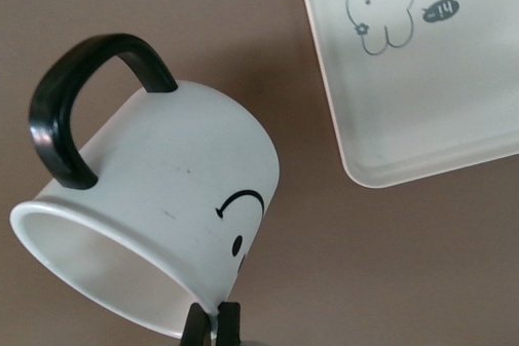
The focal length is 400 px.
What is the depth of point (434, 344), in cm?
47.7
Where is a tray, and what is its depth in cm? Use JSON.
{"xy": [433, 16], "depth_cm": 31.8}
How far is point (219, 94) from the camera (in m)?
0.178
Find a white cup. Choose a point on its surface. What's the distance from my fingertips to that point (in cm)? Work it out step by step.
Where the fingertips would meet: at (215, 325), depth ~ 16.4 cm
White cup: at (151, 236), depth ~ 13.0 cm
Ahead = object depth - fingertip depth = 13.0 - 16.4 = -3.4 cm
Right of the fingertips ~ -1.9 cm
Down from the fingertips ~ -4.2 cm
Distance = sqrt(ahead**2 + right**2 + down**2) = sqrt((-3.4)**2 + (-1.9)**2 + (-4.2)**2) = 5.7 cm
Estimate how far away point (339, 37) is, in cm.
32.6
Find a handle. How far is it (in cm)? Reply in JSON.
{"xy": [56, 93], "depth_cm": 11.3}
